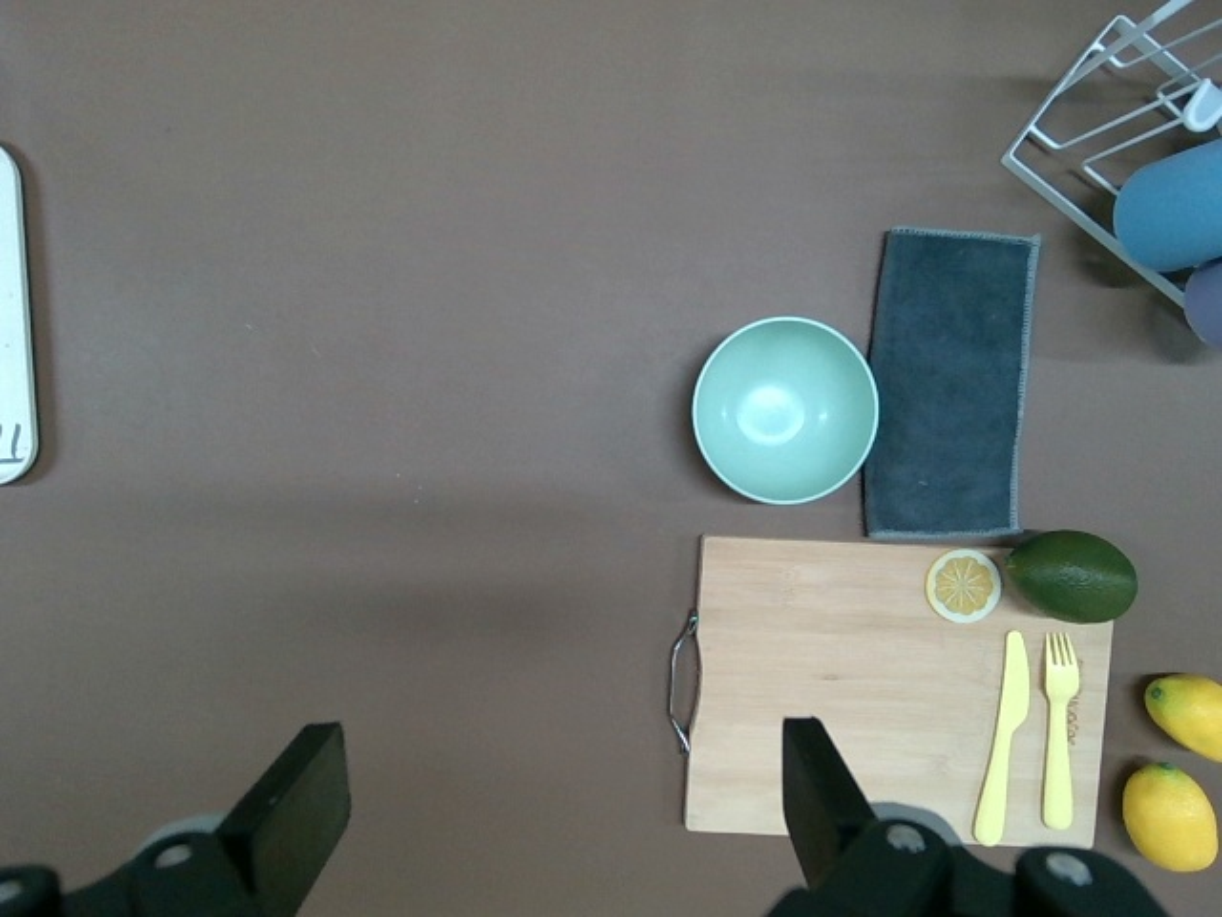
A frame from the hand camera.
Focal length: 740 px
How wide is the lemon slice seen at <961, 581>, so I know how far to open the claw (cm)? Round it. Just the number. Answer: 6
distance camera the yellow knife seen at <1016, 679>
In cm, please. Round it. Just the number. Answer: 58
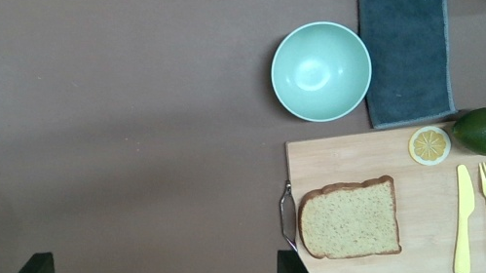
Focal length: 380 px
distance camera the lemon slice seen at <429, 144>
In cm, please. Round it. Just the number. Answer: 55
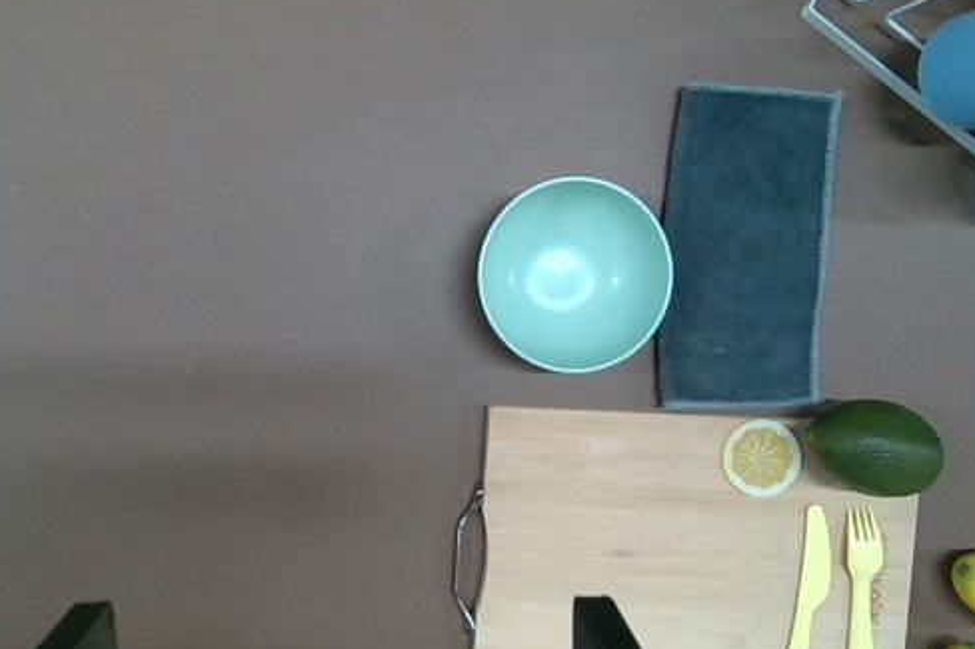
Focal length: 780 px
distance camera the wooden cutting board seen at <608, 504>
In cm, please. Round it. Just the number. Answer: 58
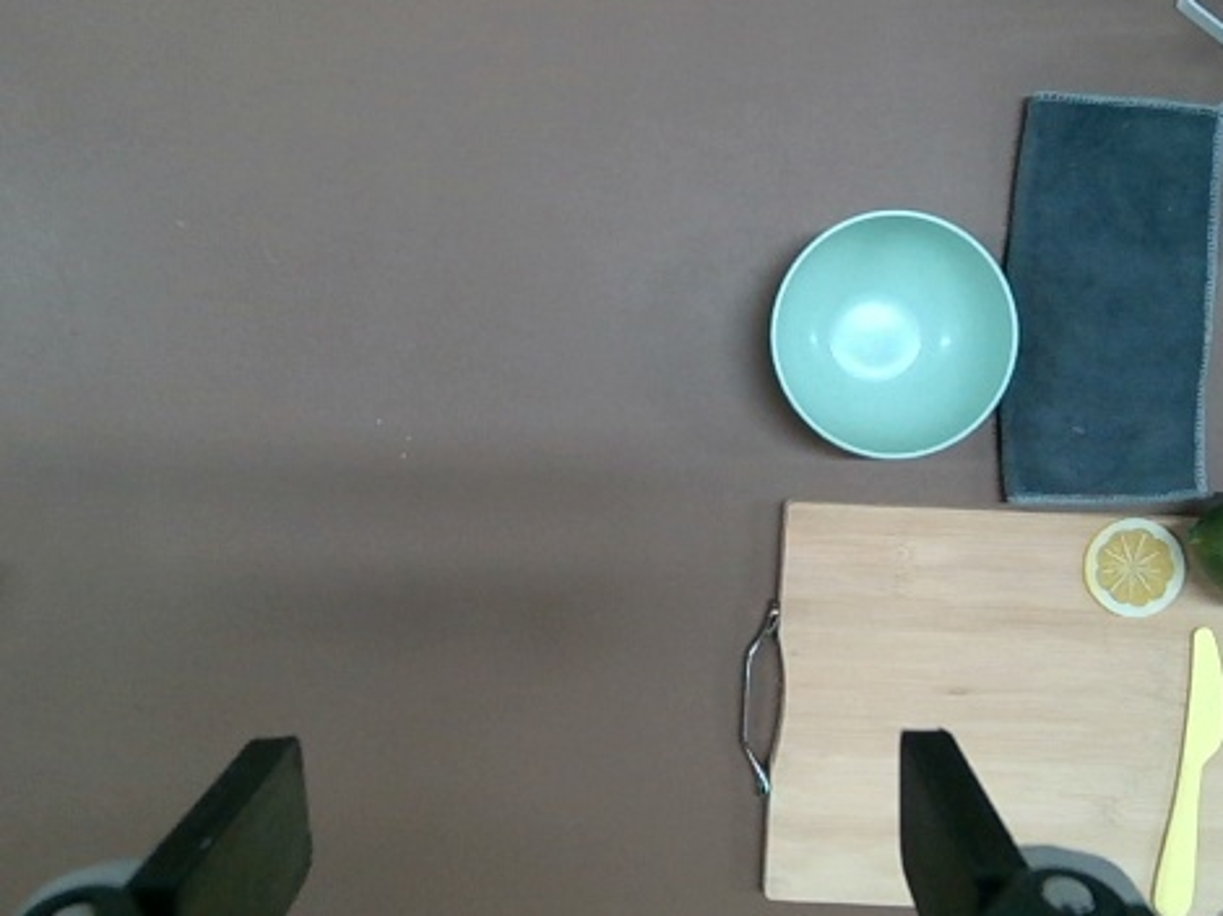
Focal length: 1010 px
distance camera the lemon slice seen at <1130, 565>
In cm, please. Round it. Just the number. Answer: 58
